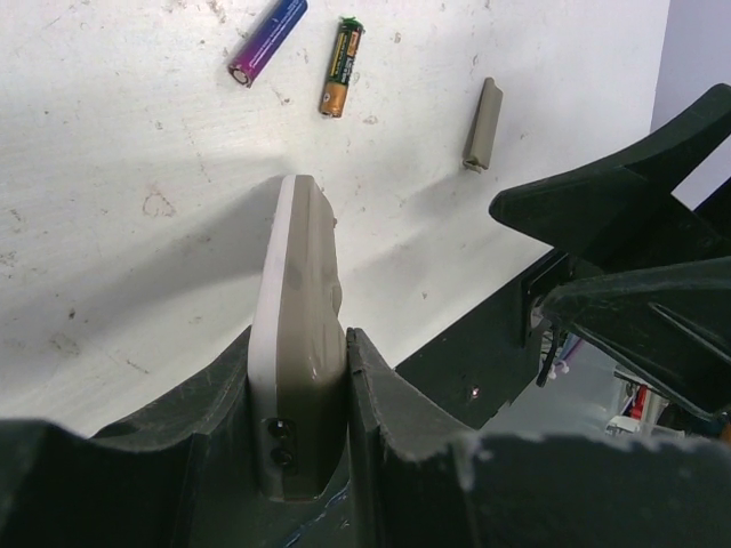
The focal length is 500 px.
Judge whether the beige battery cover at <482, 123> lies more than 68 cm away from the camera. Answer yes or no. No
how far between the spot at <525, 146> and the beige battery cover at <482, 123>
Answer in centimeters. Estimated: 8.3 cm.
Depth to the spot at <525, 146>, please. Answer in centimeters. Roughly 39.2 cm.
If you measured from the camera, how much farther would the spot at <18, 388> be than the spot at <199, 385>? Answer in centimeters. Around 6.2 cm, I think.
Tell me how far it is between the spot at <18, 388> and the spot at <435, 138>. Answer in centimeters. The distance is about 24.5 cm.
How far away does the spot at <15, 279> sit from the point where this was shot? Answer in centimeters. About 14.8 cm.
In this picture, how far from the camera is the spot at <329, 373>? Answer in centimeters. Roughly 10.3 cm.
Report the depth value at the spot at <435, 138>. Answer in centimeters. Looks like 30.1 cm.
